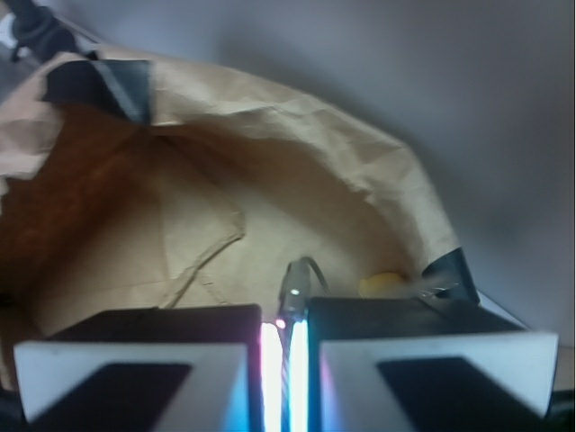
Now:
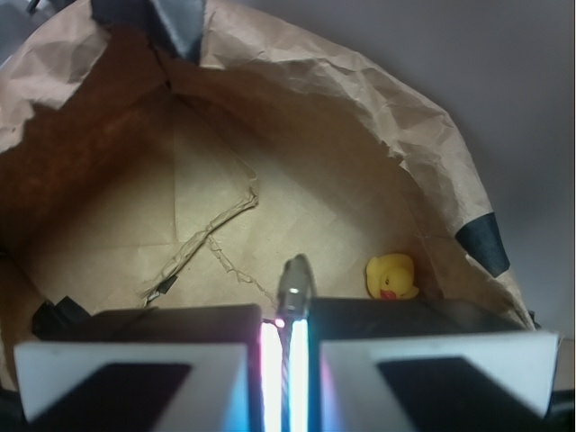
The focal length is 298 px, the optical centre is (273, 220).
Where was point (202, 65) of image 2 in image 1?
[155, 124]
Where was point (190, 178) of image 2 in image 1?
[176, 215]
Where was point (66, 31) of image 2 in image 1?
[24, 111]
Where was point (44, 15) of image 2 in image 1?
[31, 65]
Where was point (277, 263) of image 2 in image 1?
[268, 291]
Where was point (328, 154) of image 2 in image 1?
[308, 181]
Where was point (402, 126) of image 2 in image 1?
[364, 161]
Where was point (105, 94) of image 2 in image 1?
[86, 146]
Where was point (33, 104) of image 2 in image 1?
[7, 179]
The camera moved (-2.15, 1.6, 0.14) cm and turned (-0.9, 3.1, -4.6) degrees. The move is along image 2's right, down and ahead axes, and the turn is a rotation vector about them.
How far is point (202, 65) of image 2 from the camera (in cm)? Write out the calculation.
Same point in image 1: (155, 124)
Lens distortion: small
Without the rotation = (155, 124) rotated by (0.9, -3.1, 4.6) degrees = (144, 106)
Parallax in x = 144 - 202 = -58 px
Pixels from centre = 144 - 273 = -129 px
Depth = (focal length × move right - pixels from centre × move ahead) / parallax = (298 × (-2.15) - (-129) × 0.14) / (-58) = (-640.7 - (-18.06)) / (-58) = -622.64 / (-58) = 10.7 cm
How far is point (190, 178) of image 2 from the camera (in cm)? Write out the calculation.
Same point in image 1: (176, 215)
Lens distortion: small
Without the rotation = (176, 215) rotated by (0.9, -3.1, 4.6) degrees = (159, 202)
Parallax in x = 159 - 190 = -31 px
Pixels from centre = 159 - 273 = -114 px
Depth = (focal length × move right - pixels from centre × move ahead) / parallax = (298 × (-2.15) - (-114) × 0.14) / (-31) = (-640.7 - (-15.96)) / (-31) = -624.74 / (-31) = 20.2 cm
